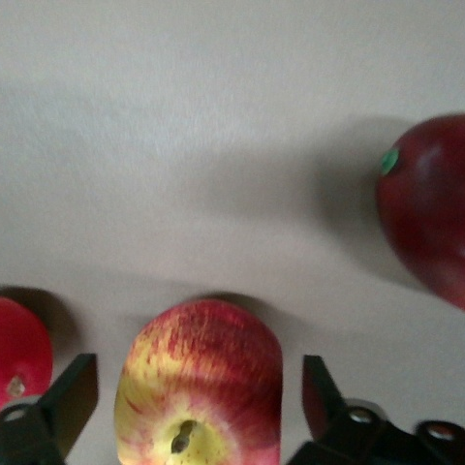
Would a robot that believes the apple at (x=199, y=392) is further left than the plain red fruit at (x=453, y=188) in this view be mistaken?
no
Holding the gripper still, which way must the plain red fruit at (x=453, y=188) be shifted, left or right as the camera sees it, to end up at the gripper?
left
